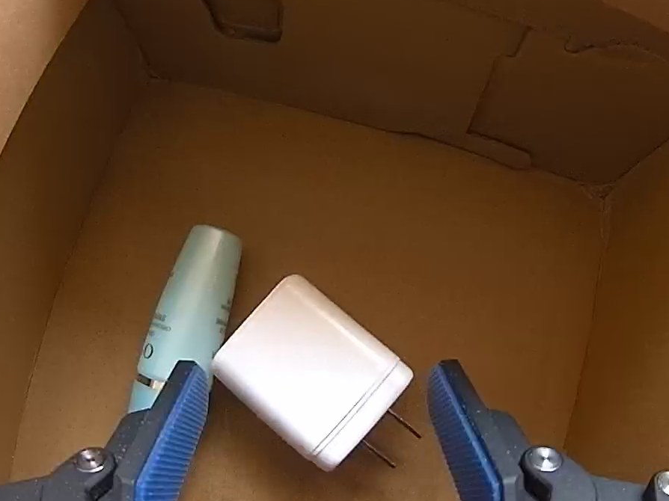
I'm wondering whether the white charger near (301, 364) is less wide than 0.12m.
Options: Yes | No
Yes
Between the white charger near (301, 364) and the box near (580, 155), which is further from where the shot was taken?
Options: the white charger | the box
the box
